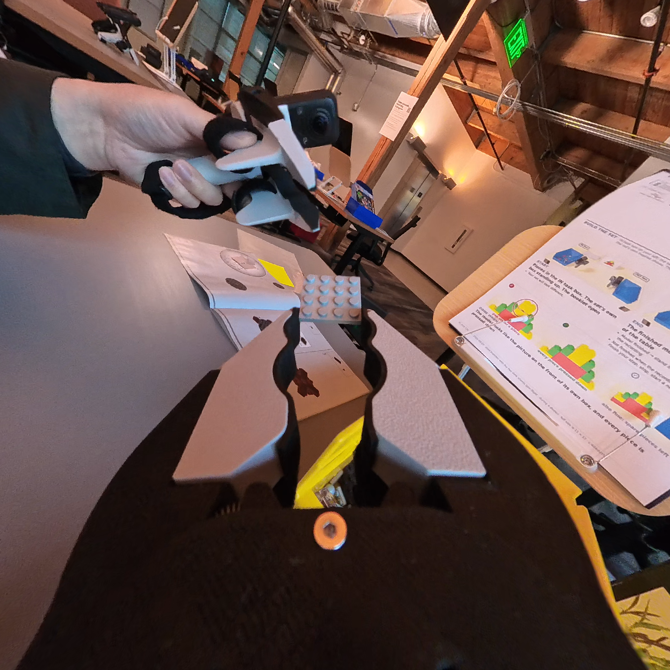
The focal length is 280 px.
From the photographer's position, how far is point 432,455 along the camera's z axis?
67 millimetres

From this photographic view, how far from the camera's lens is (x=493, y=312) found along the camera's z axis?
415 millimetres

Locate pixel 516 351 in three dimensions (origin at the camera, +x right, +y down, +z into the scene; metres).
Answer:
(0.248, 0.023, 0.383)

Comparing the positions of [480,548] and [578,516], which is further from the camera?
[578,516]

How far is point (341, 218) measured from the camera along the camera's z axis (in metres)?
2.409

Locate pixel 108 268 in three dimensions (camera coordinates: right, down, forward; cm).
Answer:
(-26.9, -7.9, 33.3)

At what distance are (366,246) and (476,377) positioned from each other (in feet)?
6.550

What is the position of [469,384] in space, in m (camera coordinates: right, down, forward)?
(1.422, 0.526, 2.971)

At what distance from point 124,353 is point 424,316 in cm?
424.5

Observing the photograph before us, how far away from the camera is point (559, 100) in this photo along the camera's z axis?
415.7cm

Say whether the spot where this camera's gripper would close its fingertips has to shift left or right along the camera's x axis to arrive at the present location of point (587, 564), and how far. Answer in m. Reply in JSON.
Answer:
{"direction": "right", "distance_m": 0.046}

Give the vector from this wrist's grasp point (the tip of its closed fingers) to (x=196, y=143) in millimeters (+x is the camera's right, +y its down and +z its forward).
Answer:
(-112, -144, 77)

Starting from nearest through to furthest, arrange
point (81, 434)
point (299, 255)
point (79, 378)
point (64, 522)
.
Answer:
point (64, 522) < point (81, 434) < point (79, 378) < point (299, 255)

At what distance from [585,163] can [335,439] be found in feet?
23.183

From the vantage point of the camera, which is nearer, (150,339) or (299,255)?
(150,339)

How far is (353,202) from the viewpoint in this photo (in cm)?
234.8

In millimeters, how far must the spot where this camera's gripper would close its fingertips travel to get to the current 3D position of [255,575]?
120

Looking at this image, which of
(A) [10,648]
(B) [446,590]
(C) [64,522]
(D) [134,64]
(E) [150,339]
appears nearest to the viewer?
(B) [446,590]

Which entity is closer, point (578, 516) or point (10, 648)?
point (10, 648)

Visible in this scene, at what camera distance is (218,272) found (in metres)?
0.464

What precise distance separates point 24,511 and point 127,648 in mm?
194

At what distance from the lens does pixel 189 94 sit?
15.522 feet

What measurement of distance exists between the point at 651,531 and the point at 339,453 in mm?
1812

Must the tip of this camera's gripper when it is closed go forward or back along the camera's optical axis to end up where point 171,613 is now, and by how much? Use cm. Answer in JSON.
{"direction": "back", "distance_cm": 11.2}

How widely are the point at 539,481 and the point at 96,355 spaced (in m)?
0.314

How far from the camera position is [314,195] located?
2621 mm

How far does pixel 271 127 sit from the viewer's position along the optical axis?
7.67 inches
